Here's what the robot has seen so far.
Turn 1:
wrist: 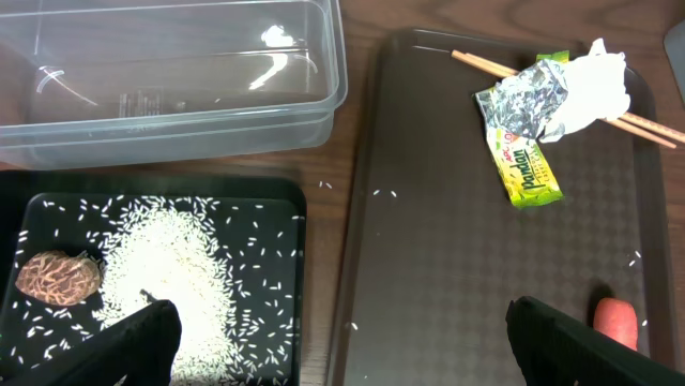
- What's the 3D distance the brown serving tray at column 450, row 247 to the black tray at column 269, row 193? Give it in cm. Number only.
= 17.8
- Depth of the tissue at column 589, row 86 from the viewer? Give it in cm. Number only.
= 33.3
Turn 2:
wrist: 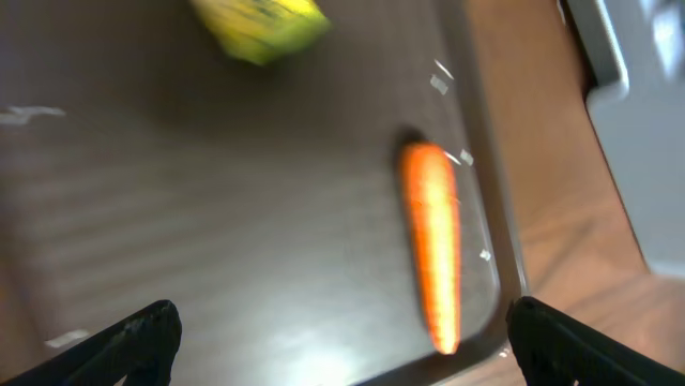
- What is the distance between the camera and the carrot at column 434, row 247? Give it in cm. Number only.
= 21.8
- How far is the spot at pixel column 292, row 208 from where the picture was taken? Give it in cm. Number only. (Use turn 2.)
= 21.3
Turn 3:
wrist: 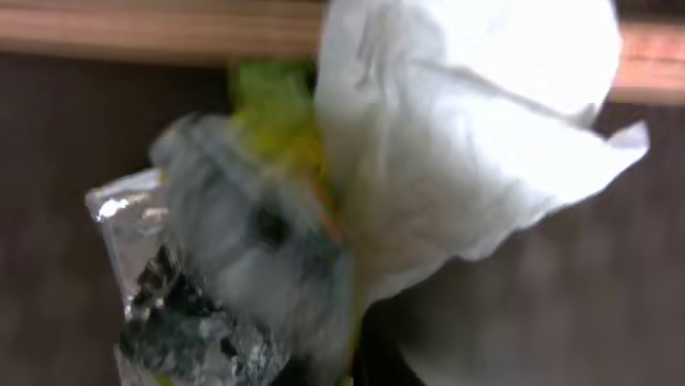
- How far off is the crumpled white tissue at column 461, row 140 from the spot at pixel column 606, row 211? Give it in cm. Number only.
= 6.7
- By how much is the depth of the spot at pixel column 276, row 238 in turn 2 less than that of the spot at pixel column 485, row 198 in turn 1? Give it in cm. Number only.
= 13.0
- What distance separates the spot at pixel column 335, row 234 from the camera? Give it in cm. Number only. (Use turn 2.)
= 21.9
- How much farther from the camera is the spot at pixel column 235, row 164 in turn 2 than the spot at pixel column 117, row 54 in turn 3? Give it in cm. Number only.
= 10.9
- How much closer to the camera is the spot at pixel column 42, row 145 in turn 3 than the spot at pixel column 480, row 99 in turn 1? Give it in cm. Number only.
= 25.6
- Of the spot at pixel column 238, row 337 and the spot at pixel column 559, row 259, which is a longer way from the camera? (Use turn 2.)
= spot at pixel column 559, row 259
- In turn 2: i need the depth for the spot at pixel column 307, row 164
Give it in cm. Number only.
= 21.4
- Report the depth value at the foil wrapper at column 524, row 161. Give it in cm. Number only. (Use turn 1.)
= 34.2
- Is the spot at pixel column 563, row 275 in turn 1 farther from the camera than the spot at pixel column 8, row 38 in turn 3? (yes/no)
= yes
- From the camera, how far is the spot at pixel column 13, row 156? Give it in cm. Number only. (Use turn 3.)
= 9.5
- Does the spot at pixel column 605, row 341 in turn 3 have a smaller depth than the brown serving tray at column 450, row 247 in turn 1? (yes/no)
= yes
